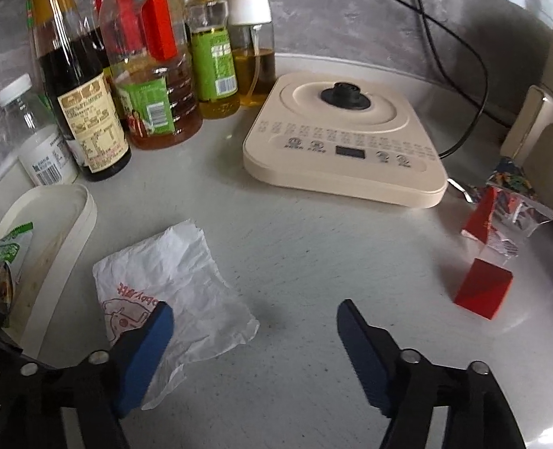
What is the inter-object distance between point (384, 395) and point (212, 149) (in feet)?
0.80

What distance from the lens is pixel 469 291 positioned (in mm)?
139

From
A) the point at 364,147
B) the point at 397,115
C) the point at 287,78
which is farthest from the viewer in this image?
the point at 287,78

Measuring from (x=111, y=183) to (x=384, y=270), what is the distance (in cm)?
24.7

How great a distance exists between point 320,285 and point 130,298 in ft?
0.37

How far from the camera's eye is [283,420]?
106mm

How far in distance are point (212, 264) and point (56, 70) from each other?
0.684ft

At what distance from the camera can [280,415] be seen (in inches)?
4.23

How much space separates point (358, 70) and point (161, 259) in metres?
0.34

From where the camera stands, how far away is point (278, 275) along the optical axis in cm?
16.1

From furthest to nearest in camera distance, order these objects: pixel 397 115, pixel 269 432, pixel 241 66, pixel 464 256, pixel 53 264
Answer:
pixel 241 66, pixel 397 115, pixel 464 256, pixel 53 264, pixel 269 432

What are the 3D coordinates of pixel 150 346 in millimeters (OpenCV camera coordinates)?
(-44, 43, 79)

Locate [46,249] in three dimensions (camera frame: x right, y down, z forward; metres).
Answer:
(-0.174, 0.017, 0.146)

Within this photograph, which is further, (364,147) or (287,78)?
(287,78)

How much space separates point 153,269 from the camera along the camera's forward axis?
5.72 inches

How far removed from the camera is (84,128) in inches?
6.98

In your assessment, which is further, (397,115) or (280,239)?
(397,115)

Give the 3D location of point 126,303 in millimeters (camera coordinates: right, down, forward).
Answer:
(-85, 45, 130)

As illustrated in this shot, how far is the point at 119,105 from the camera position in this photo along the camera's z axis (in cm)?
22.0

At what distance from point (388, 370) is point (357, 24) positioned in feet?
1.23

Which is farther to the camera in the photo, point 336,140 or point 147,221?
point 336,140

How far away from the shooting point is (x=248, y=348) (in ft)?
0.43

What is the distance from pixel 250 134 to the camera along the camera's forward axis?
21.3 centimetres
